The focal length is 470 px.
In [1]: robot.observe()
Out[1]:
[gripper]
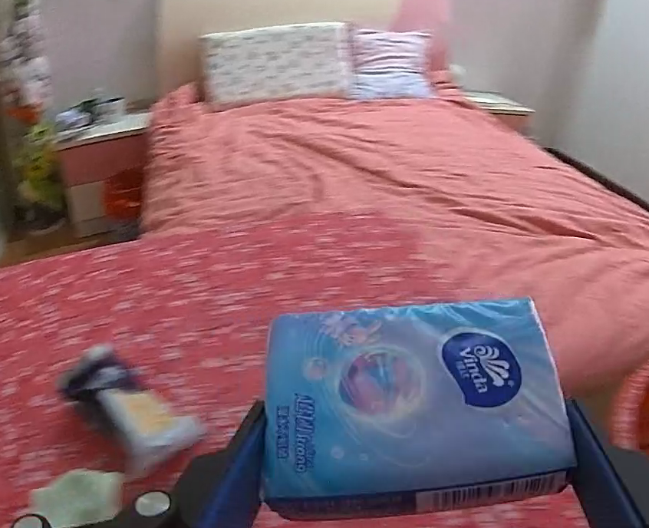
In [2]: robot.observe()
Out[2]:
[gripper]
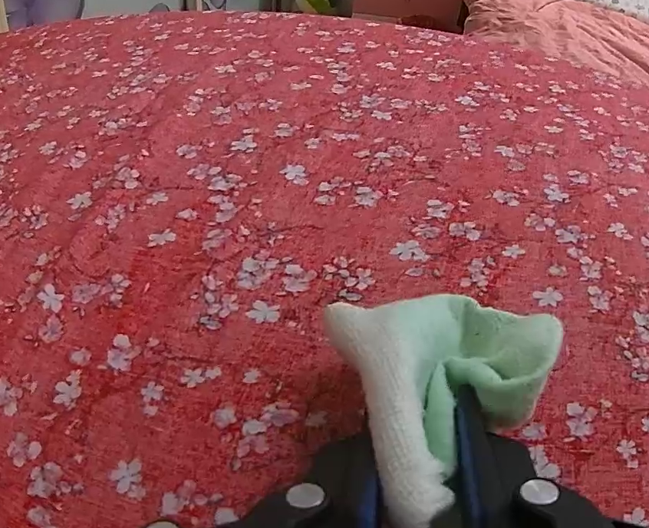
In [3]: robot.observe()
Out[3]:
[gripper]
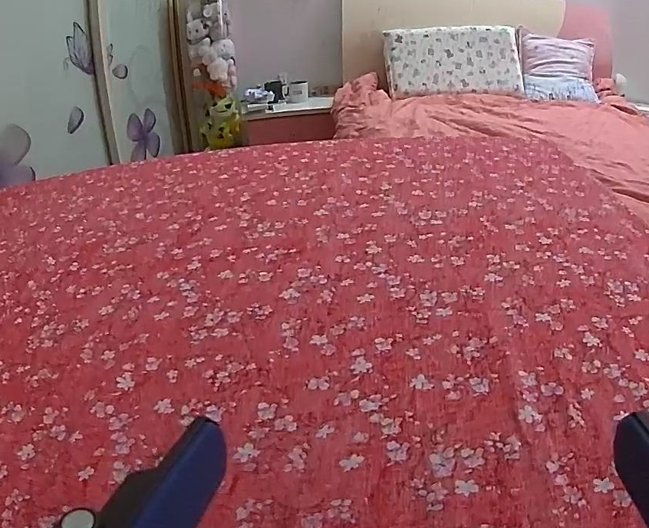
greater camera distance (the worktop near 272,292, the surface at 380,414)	the worktop near 272,292
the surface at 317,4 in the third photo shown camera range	6.9 feet
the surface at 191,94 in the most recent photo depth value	7.5 feet
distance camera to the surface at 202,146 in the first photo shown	4.7 feet
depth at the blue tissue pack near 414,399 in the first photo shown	0.3 feet
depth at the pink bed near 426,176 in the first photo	4.3 feet
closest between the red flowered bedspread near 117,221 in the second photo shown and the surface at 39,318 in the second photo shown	the surface at 39,318 in the second photo shown
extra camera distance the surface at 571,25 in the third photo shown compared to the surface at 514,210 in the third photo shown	5.2 feet
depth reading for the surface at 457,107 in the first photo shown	6.5 feet
